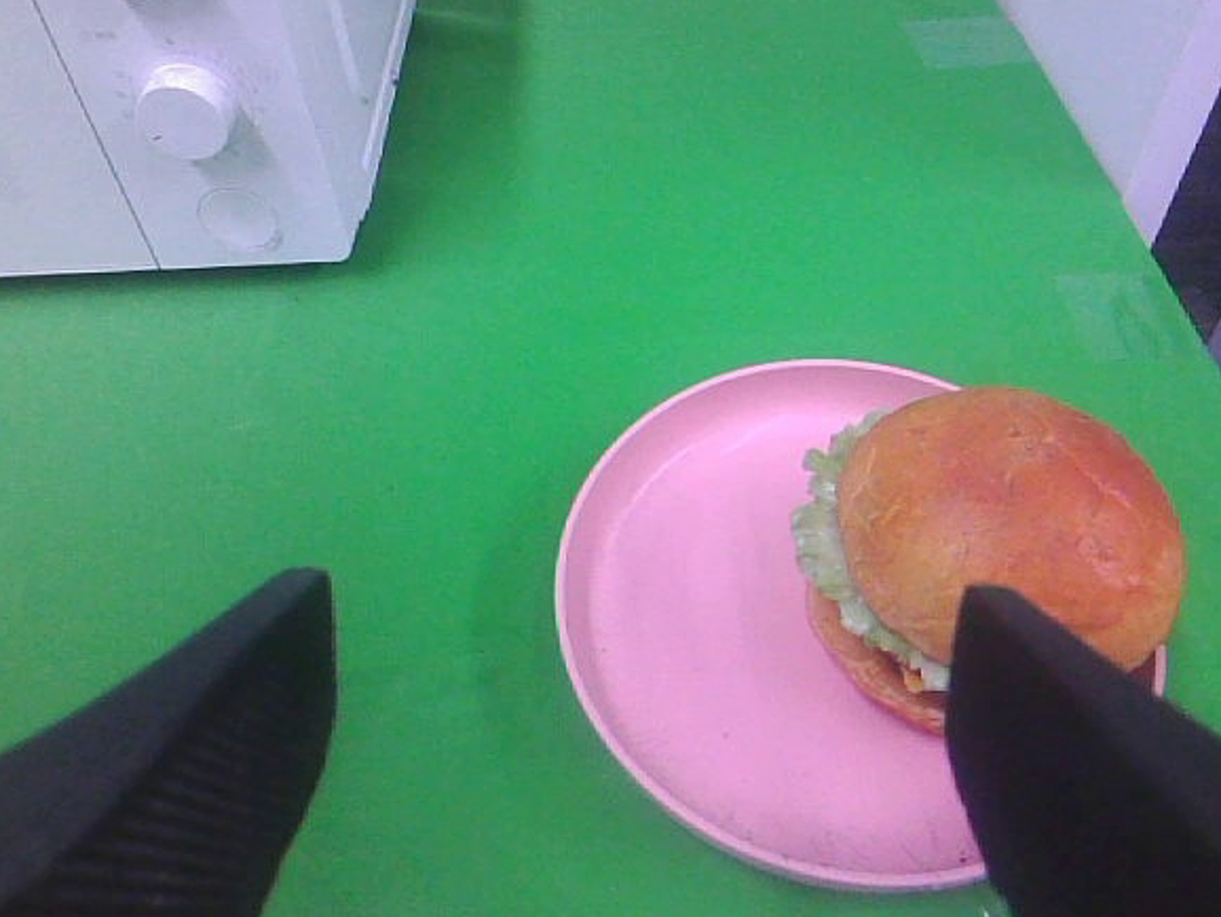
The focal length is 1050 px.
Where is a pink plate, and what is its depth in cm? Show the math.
Position in the image: (693, 626)
Edge pixels: (746, 367), (778, 873)
Size in the image = sqrt((778 - 746)**2 + (873 - 367)**2) = 507 px
Physical size ~ 19.5 cm
Depth = focal length * physical size / size in the image = 1050 * 19.5 / 507 = 40.4 cm
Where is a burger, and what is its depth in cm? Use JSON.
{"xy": [991, 529], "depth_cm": 31.2}
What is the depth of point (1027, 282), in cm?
52.0
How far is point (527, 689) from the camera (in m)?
0.382
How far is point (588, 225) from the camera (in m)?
0.556
